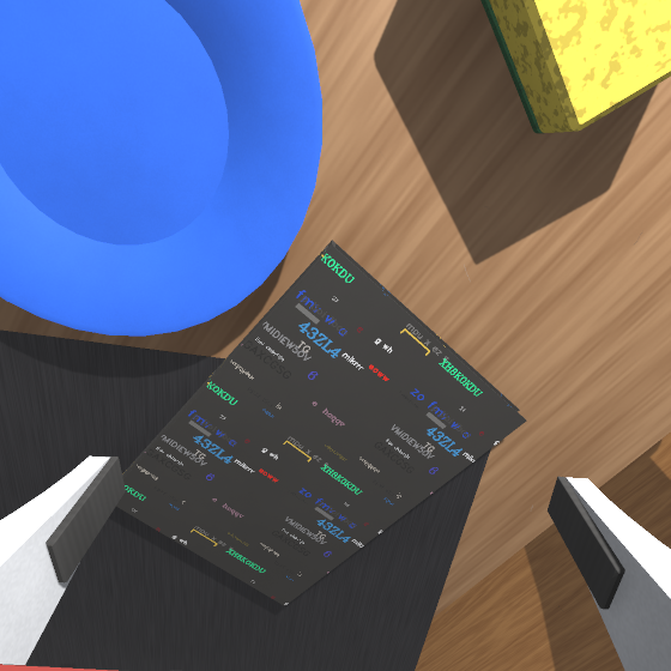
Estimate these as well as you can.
Camera distance of the book near 315,433? 22.1cm.
Is the plate near 151,156 further away from the camera than the point at 665,461? Yes or no? No.
Quick one: depth of the point at 55,407? 23.0cm.
Estimate how far from the lens the point at 344,17 is. 16.0cm.
